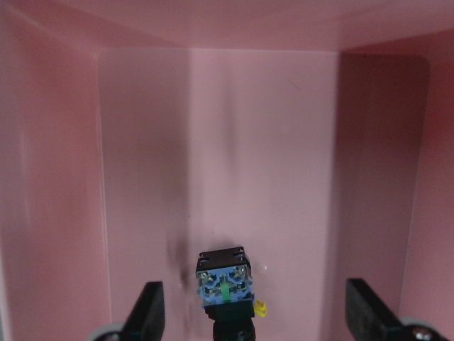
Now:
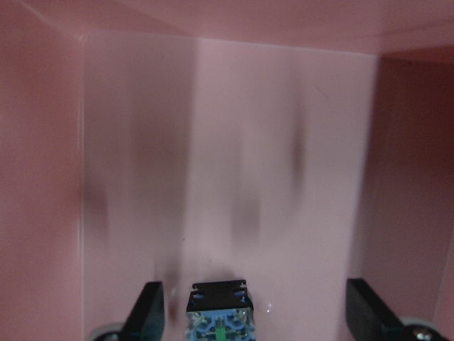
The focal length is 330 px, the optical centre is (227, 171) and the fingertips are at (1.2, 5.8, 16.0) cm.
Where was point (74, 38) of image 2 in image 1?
[90, 57]
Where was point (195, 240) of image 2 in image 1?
[199, 216]
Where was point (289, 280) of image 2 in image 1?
[280, 244]
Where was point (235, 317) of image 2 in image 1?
[236, 273]
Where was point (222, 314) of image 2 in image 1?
[225, 271]
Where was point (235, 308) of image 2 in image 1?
[235, 266]
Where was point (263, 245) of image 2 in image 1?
[256, 216]
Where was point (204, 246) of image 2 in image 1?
[207, 220]
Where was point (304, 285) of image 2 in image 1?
[292, 247]
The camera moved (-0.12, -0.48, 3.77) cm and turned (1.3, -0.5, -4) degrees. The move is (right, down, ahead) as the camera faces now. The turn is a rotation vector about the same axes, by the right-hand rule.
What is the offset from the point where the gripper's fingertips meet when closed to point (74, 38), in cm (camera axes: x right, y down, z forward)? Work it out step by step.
Match in image 1: (90, 57)
Lens distortion: small
Without the rotation = (90, 57) rotated by (-1.3, 0.5, 4) degrees = (102, 57)
Parallax in x = 102 - 74 = 28 px
Pixels from centre = 102 - 227 = -125 px
Depth = (focal length * move right - pixels from centre * move ahead) / parallax = (330 * (-0.12) - (-125) * 3.77) / 28 = (-39.6 - (-471.25)) / 28 = 431.65 / 28 = 15.4 cm
Right of the camera = (x - centre x) * depth / focal length = (74 - 227) * 15.4 / 330 = -7.1 cm
Down from the camera = (y - centre y) * depth / focal length = (38 - 171) * 15.4 / 330 = -6.2 cm
From the fingertips = (right, down, depth) - fingertips = (-7.1, -6.2, 15.4) - (1.2, 5.8, 16.0) = (-8.3, -12.0, -0.6) cm
Is that point where the fingertips would close? no
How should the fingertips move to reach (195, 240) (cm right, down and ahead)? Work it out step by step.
Match in image 1: (199, 216)
Lens distortion: small
Without the rotation = (199, 216) rotated by (-1.3, 0.5, 4) degrees = (198, 222)
Parallax in y = 222 - 240 = -18 px
Pixels from centre = 222 - 171 = 51 px
Depth = (focal length * move down - pixels from centre * move ahead) / parallax = (330 * (-0.48) - 51 * 3.77) / (-18) = (-158.4 - 192.27) / (-18) = -350.67 / (-18) = 19.5 cm
Right of the camera = (x - centre x) * depth / focal length = (195 - 227) * 19.5 / 330 = -1.9 cm
Down from the camera = (y - centre y) * depth / focal length = (240 - 171) * 19.5 / 330 = 4.1 cm
From the fingertips = (right, down, depth) - fingertips = (-1.9, 4.1, 19.5) - (1.2, 5.8, 16.0) = (-3.1, -1.7, 3.5) cm
Is that point where the fingertips would close? no
